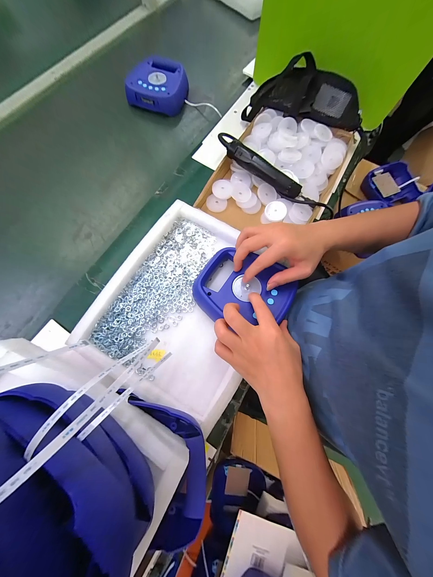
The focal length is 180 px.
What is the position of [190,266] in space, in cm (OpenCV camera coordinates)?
(-5.5, -4.7, 38.6)

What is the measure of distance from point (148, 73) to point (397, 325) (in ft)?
2.716

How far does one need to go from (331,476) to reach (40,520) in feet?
0.901

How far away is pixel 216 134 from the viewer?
50.9cm

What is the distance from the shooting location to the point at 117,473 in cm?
16.0

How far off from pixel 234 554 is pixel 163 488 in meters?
0.483

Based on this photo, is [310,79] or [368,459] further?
[310,79]

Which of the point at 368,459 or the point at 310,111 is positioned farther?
the point at 310,111

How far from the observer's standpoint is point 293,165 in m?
0.463

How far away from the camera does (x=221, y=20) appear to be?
698mm

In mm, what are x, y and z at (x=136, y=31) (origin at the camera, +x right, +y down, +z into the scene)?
(-292, -938, 667)

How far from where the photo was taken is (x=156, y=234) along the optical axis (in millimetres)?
391

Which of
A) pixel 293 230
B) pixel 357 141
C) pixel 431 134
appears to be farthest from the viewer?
pixel 431 134

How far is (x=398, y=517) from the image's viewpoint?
13.7cm

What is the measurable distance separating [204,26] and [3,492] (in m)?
1.305

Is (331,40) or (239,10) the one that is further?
(239,10)

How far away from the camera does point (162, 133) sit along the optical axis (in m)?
0.534

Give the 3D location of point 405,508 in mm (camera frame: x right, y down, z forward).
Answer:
(140, 163, 135)

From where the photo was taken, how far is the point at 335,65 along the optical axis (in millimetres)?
398

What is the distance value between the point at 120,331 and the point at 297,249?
13.27 inches

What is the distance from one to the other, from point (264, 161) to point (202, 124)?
267mm

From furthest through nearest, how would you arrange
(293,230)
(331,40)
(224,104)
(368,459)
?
(224,104) > (331,40) > (293,230) > (368,459)

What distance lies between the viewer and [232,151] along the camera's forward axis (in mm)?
428
